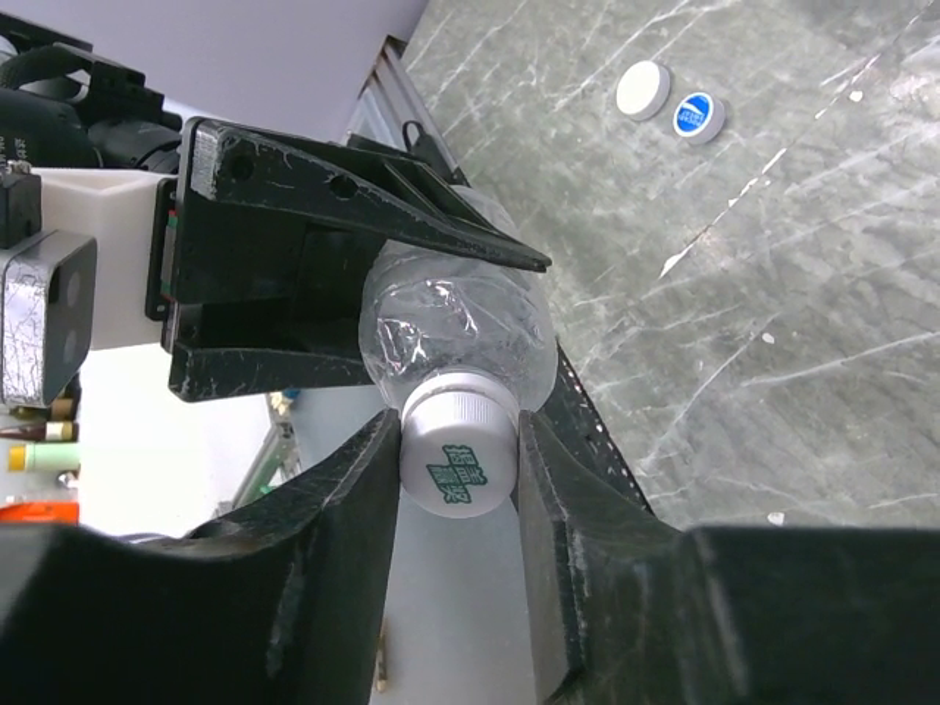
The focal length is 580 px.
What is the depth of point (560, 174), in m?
0.497
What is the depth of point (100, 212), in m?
0.173
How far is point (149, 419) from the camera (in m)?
1.744
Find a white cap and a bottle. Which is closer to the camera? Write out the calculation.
White cap: at (458, 466), depth ≈ 13.9 cm
Bottle: at (458, 345), depth ≈ 18.2 cm
Depths: 13.9 < 18.2
Closer: white cap
